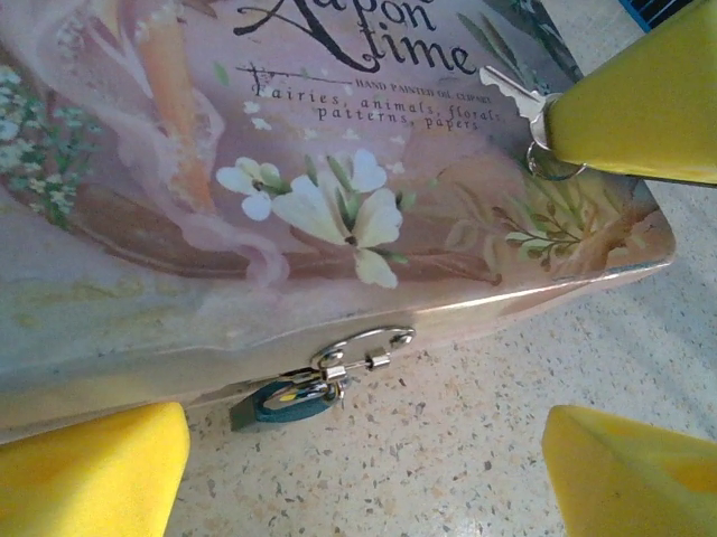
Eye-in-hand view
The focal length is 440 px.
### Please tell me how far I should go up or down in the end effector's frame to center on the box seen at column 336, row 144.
Move 2.1 inches up.

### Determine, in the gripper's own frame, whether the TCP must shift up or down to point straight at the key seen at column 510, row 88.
You'd move up.

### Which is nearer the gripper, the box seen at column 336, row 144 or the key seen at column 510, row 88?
It's the box that's closer.

